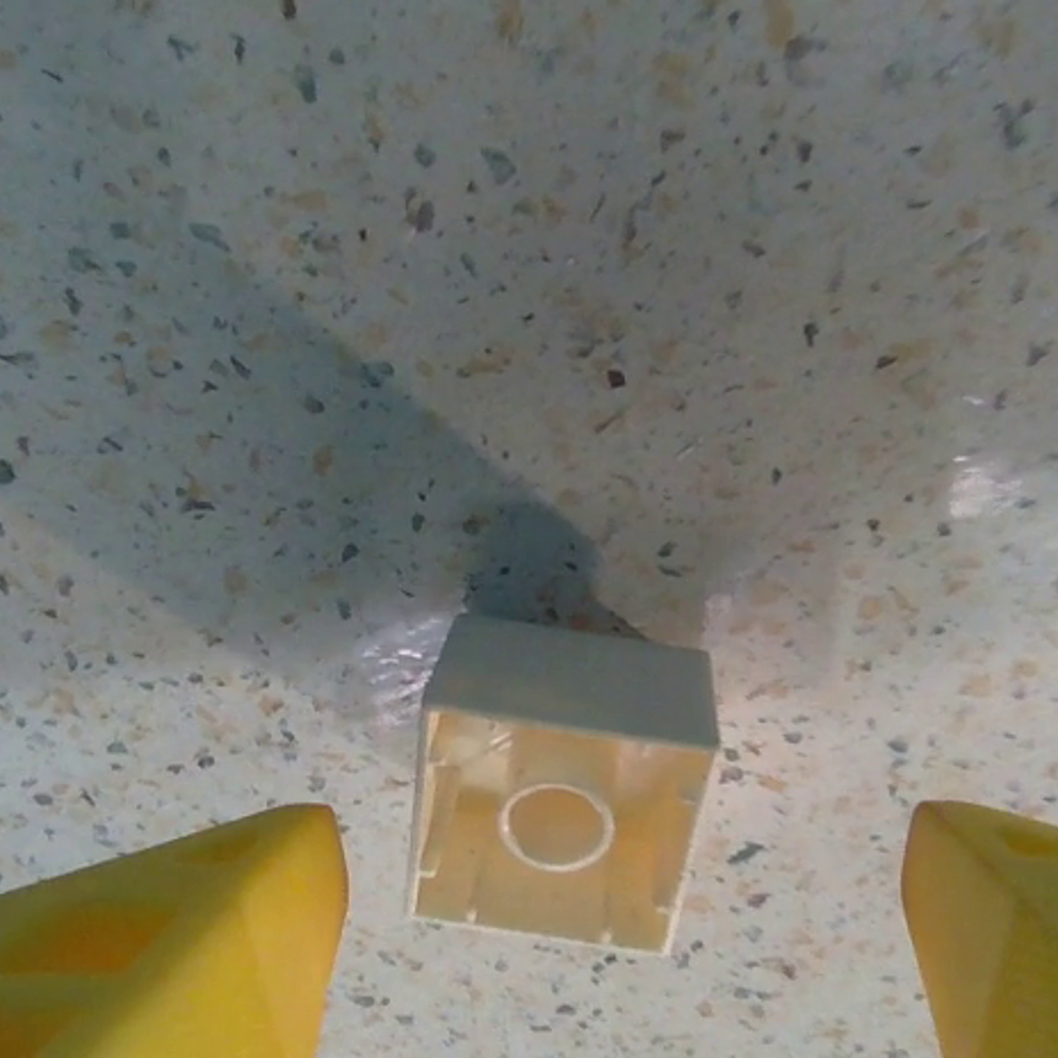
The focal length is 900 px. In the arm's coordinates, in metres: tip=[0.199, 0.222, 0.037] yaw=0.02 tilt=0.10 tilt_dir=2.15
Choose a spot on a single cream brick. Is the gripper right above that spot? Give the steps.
Single cream brick: pixel (562, 812)
Where the gripper would land: (625, 820)
Gap right in the picture ~ -0.007 m
Gap up in the picture ~ 0.000 m
Picture right, in the arm's axes = (cos(yaw), sin(yaw)) = (cos(0.02), sin(0.02)) = (1.000, 0.020)
Picture up, in the arm's axes = (-sin(yaw), cos(yaw)) = (-0.020, 1.000)
Move = gap right * picture right + gap up * picture up = -0.007 * (1.000, 0.020) + 0.000 * (-0.020, 1.000) = (-0.007, 0.000) m
Target = tip + move = (0.199, 0.222) + (-0.007, 0.000) = (0.192, 0.222) m
Length of the move = sqrt((-0.007)**2 + 0.000**2) = 0.007 m
Lined up (within 0.02 m)? 0.007 < 0.02, so yes
